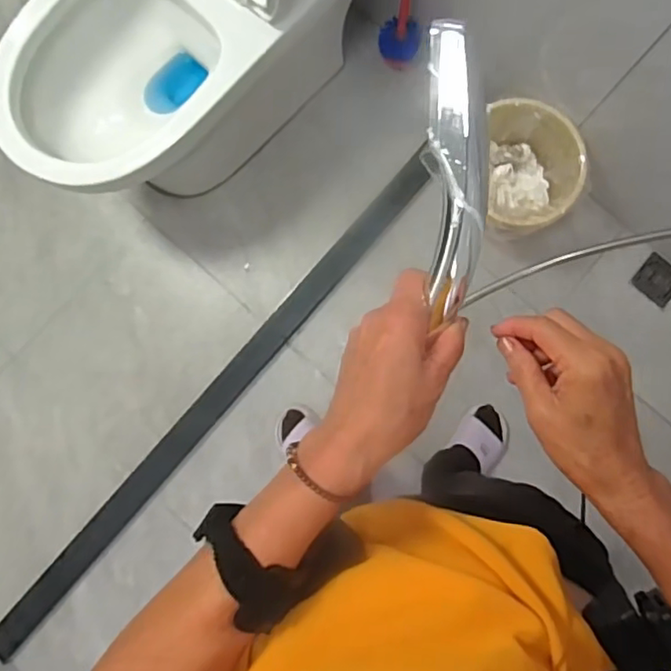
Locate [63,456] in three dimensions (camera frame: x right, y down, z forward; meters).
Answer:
(-0.556, 0.235, 1.364)

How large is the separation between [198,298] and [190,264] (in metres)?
0.080

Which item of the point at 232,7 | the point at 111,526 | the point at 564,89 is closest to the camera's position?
the point at 232,7

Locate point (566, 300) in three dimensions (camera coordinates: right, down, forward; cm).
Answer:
(53.0, -8.3, 130.7)

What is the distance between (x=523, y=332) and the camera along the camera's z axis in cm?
37.2

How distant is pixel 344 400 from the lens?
1.187 feet

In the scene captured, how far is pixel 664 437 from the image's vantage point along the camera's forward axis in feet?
4.234

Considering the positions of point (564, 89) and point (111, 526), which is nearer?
point (564, 89)

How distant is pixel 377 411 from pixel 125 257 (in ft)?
3.831

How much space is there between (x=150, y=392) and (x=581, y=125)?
1046 millimetres

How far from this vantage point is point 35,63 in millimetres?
1014

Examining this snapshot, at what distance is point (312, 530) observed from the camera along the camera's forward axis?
13.39 inches

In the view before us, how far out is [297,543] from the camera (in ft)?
1.108

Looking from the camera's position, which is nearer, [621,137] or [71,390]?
[621,137]

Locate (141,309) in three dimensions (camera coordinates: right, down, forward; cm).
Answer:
(-42.4, -7.1, 138.3)

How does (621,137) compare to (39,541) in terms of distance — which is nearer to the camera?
(621,137)

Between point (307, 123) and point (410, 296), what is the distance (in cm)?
111.8

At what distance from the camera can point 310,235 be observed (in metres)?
1.335

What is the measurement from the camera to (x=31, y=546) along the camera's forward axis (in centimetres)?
137.2

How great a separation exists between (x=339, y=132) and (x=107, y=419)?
820 mm

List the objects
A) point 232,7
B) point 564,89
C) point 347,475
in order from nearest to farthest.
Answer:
point 347,475
point 232,7
point 564,89

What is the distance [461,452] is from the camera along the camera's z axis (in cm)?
125.4

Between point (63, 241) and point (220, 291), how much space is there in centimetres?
37.7
